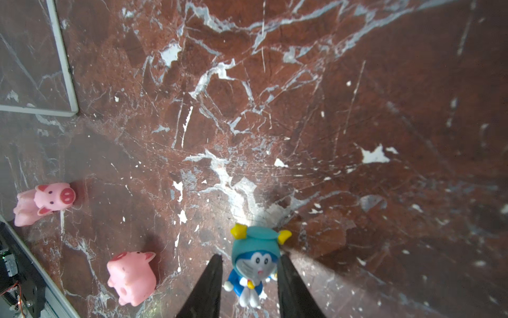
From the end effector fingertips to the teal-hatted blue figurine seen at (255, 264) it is 0.6cm.
